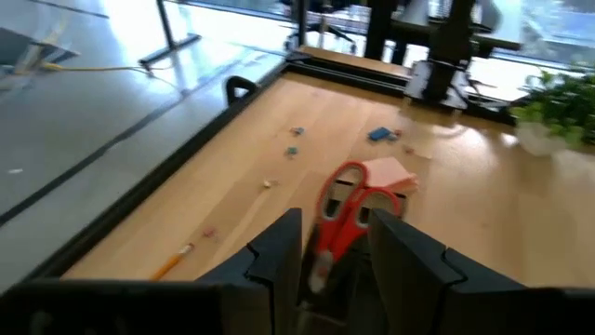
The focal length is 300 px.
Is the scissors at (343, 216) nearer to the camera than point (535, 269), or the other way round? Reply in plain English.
The scissors at (343, 216) is the nearer one.

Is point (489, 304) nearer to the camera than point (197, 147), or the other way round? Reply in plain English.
Point (489, 304) is the nearer one.

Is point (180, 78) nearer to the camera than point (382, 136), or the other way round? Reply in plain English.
Point (382, 136) is the nearer one.

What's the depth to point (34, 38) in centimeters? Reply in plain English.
Its depth is about 308.1 centimeters.

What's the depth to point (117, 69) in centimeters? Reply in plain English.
Around 269.0 centimeters.

